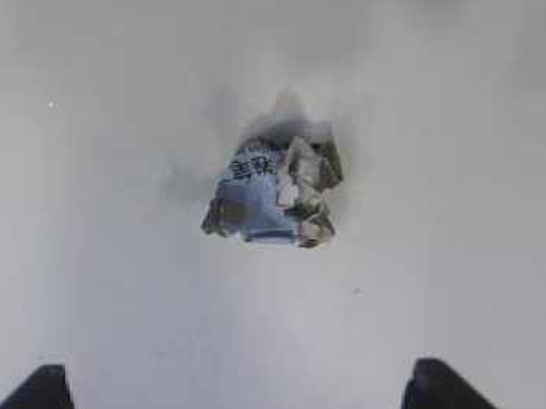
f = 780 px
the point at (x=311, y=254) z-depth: 0.244 m
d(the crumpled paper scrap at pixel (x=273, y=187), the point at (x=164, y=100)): 0.043 m
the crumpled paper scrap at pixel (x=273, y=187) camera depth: 0.229 m
